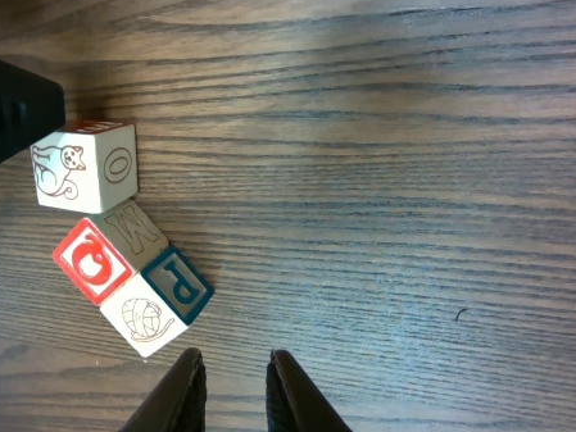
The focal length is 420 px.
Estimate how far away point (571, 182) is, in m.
0.13
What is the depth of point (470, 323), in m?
0.16
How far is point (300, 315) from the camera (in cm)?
17.8
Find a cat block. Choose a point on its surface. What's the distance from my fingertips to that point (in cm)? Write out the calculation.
Where the fingertips would meet: at (232, 372), depth ≈ 9.5 cm
Cat block: at (85, 157), depth ≈ 15.0 cm
Forward = object depth - fingertip depth = 15.0 - 9.5 = 5.5 cm
Right of the fingertips ≈ -5.3 cm
Down from the fingertips ≈ -5.8 cm
Distance = √(forward² + right² + down²) = √(5.5² + (-5.3)² + (-5.8)²) = 9.6 cm
